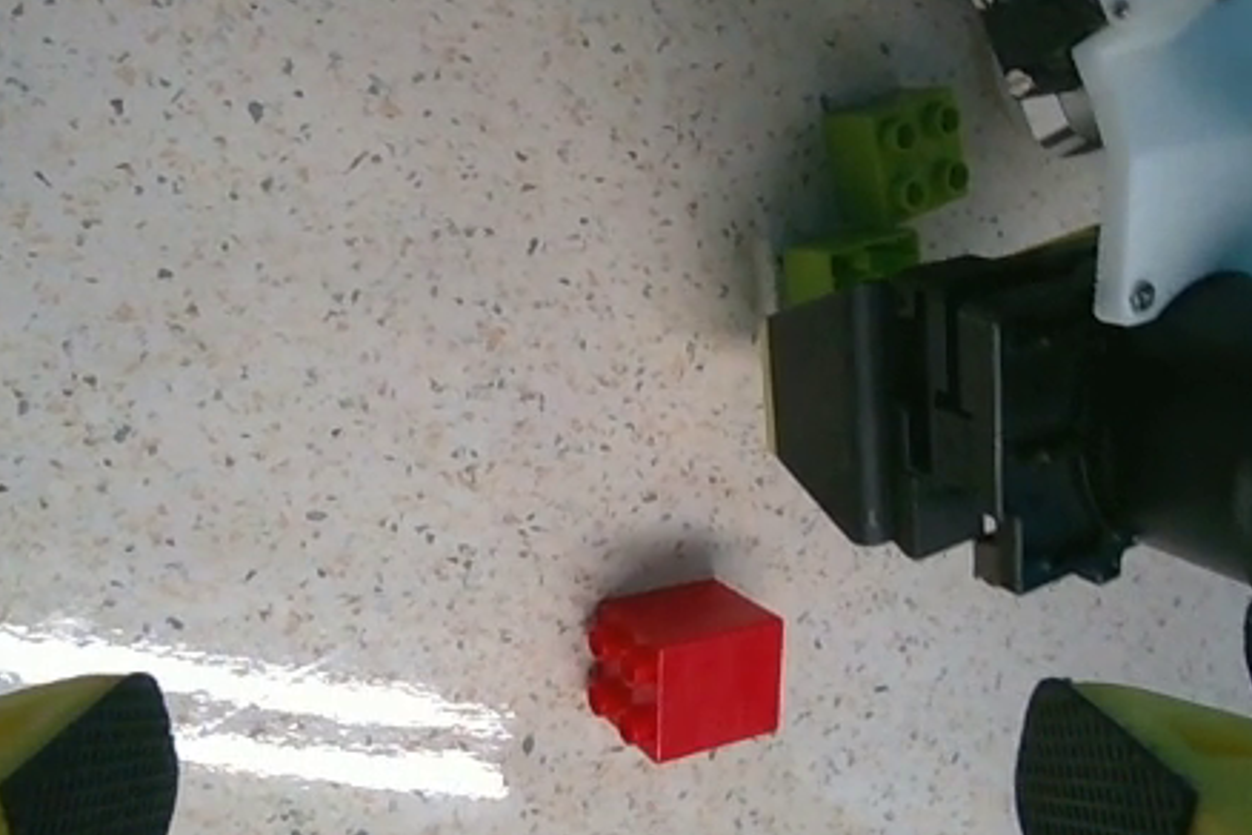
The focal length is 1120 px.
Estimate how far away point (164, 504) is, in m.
0.242
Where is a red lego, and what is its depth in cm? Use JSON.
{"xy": [684, 679], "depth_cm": 27.6}
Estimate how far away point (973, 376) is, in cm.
20.8
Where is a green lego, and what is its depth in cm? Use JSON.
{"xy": [896, 150], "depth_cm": 29.6}
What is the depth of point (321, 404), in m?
0.255
